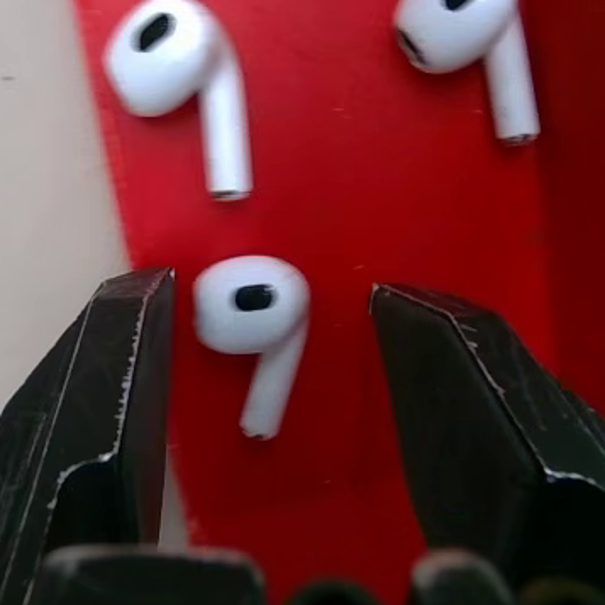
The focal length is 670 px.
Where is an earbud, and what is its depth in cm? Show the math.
Position in the image: (249, 326)
Edges: (251, 256), (251, 436)
Size in the image = 436 - 256 = 180 px
True size ≈ 2.9 cm
Distance = focal length · true size / size in the image = 670 · 2.9 / 180 = 10.8 cm
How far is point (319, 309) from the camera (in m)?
0.11
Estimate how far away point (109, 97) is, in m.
0.11
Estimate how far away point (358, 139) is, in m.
0.11
